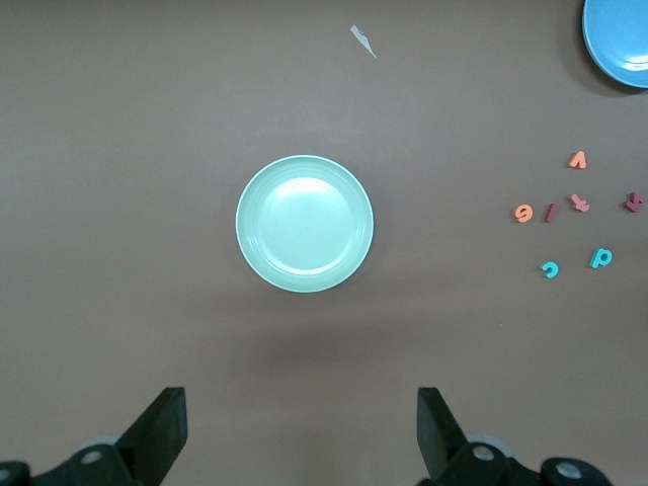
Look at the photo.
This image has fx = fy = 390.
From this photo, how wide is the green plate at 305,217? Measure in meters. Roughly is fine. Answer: 0.20
